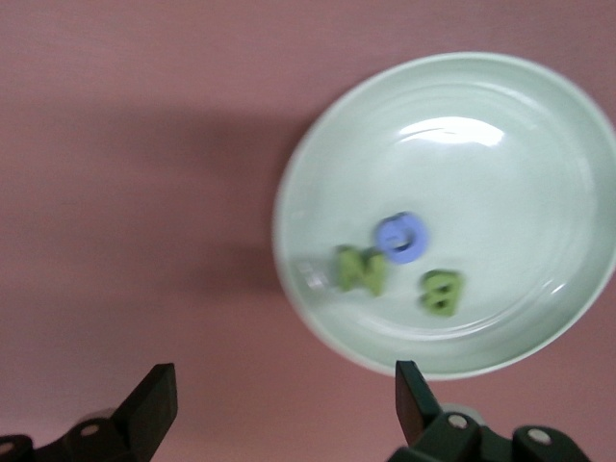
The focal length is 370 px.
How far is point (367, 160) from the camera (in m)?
0.225
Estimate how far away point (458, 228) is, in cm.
23.4
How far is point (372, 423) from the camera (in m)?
0.291
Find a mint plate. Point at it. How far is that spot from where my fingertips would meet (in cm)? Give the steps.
Where the fingertips would meet: pixel (285, 368), depth ~ 16.4 cm
Mint plate: pixel (539, 144), depth ~ 21.3 cm
Forward = object depth - fingertip depth = 21.3 - 16.4 = 4.9 cm
Right of the fingertips ~ 14.3 cm
Down from the fingertips ~ -11.0 cm
Total distance = sqrt(forward**2 + right**2 + down**2) = sqrt(4.9**2 + 14.3**2 + (-11.0)**2) = 18.7 cm
